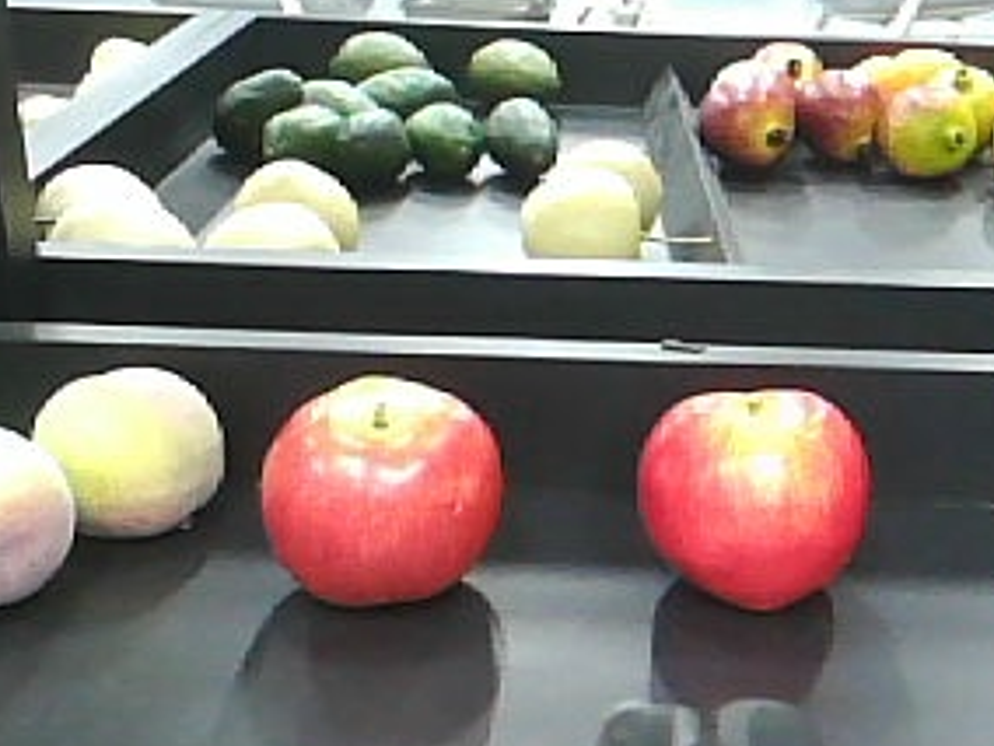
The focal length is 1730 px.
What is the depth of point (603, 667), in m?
0.688
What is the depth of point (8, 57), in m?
0.865
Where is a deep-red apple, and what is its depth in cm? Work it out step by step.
Position in the image: (379, 481)
Edges: (260, 490), (502, 490)
Span in the image = 502 - 260 = 242 px
Actual span ≈ 9.7 cm
Distance = focal length × actual span / span in the image = 1730 × 9.7 / 242 = 69.3 cm
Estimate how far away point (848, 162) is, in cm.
141.3
